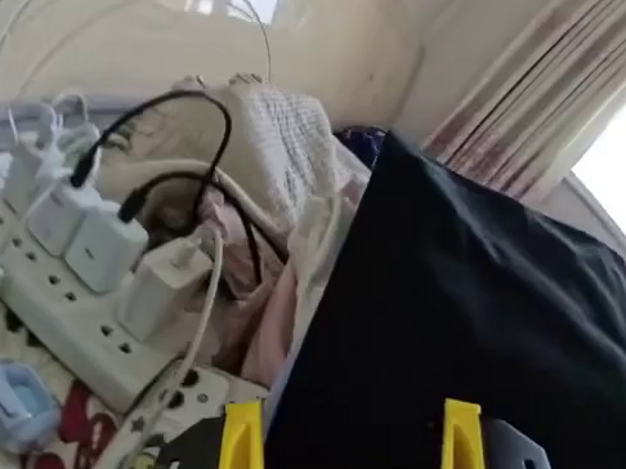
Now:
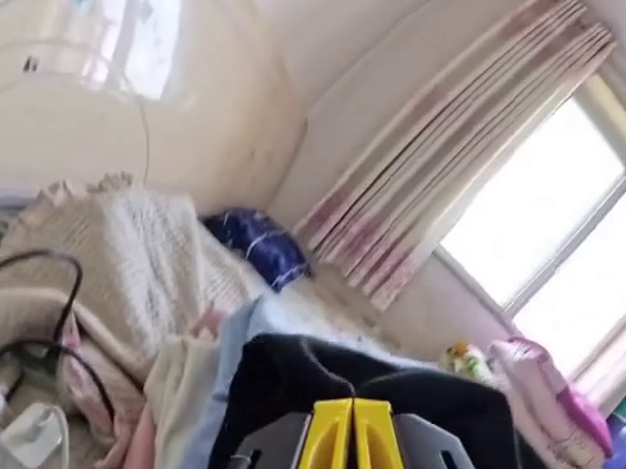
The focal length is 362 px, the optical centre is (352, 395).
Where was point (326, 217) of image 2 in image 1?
[450, 138]
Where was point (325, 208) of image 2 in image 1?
[448, 129]
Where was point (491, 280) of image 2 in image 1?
[622, 216]
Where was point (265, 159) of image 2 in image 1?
[386, 80]
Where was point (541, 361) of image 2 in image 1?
out of view
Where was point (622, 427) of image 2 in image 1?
out of view
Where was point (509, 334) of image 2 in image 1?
out of view
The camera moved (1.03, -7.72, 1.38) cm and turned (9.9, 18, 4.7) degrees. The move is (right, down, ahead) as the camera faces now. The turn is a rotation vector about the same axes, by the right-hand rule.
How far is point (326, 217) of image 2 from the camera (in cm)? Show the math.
Same point in image 1: (450, 138)
Lens distortion: too large to triangulate
Estimated depth ≈ 169.7 cm
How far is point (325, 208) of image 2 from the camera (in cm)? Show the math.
Same point in image 1: (448, 129)
Lens distortion: too large to triangulate
Estimated depth ≈ 167.8 cm
